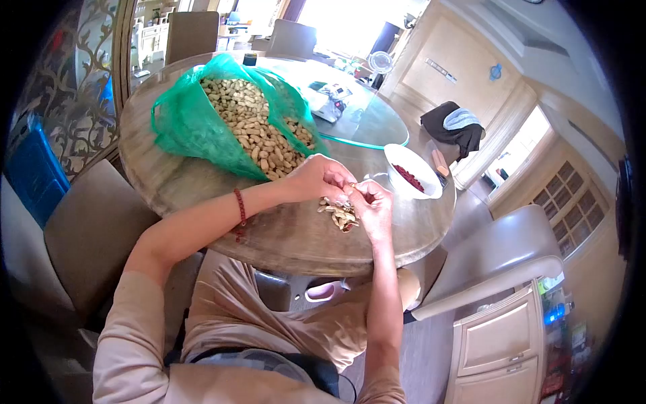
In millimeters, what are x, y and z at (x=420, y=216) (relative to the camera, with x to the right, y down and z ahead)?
(277, 25, 506)

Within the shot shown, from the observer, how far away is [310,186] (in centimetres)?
30.8

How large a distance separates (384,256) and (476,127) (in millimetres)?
1236

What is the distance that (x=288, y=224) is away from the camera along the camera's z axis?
1.153 ft

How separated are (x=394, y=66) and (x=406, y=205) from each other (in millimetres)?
2347

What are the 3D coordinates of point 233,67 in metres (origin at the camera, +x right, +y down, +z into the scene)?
(-0.197, -0.330, 0.377)

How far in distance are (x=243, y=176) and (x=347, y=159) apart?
0.277 m

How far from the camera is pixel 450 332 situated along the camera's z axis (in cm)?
108.2

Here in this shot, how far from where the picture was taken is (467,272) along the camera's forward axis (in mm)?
653

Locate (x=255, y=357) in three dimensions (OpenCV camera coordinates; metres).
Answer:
(-0.108, 0.264, 0.282)

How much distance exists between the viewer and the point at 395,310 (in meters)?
0.327

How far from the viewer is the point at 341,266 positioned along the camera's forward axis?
360 mm

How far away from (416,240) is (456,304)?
15.16 inches

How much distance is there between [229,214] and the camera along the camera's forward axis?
0.936 ft

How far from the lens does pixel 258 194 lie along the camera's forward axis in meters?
0.291

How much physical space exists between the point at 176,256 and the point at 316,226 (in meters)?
0.242

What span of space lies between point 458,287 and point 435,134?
39.61 inches

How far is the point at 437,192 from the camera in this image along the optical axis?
0.505m
